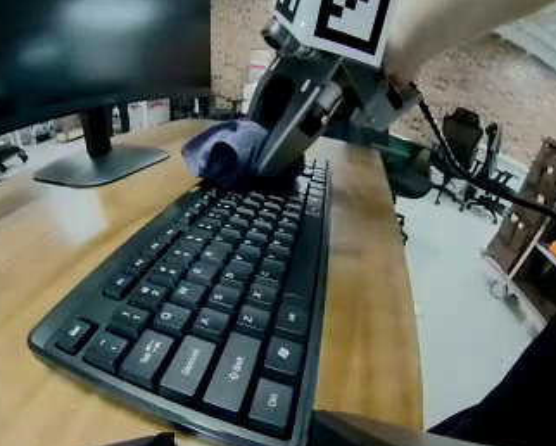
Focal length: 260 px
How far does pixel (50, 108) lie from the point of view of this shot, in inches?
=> 9.8 in, roughly.
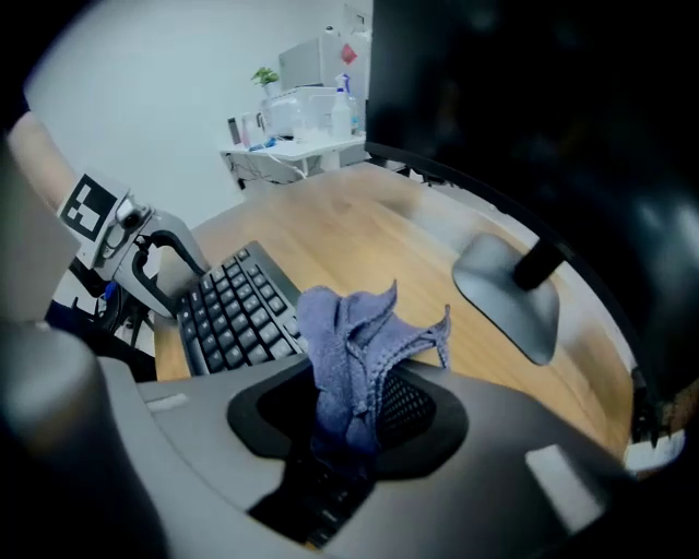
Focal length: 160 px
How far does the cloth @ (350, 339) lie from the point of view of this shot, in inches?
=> 3.6 in, roughly.
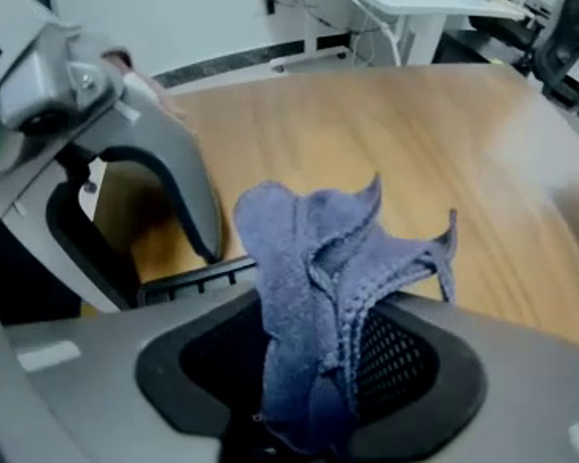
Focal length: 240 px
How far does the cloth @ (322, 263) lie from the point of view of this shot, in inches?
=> 3.8 in, roughly.
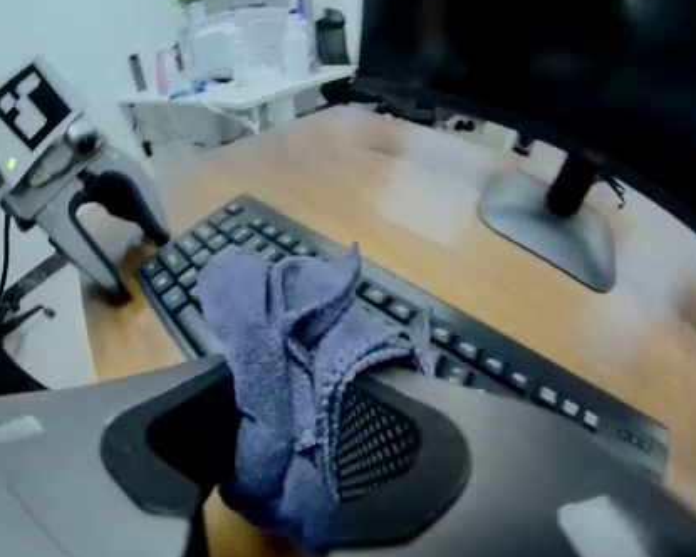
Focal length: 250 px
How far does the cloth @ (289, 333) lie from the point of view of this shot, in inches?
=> 3.6 in, roughly.
